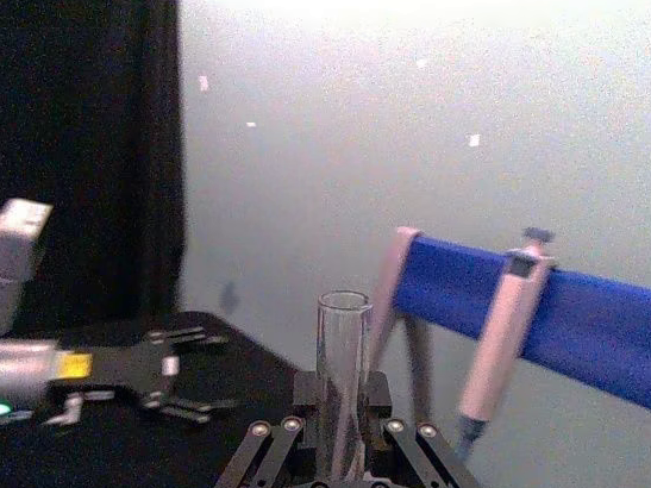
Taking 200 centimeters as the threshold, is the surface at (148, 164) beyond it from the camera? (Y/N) N
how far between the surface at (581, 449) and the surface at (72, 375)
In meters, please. They're about 0.445 meters apart.
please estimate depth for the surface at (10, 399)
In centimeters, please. I'd say 35.5 centimeters.
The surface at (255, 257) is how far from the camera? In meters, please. 0.815 meters from the camera.
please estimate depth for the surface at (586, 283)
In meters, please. It's 0.310 meters away.
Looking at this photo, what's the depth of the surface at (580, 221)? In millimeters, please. 416 millimeters.
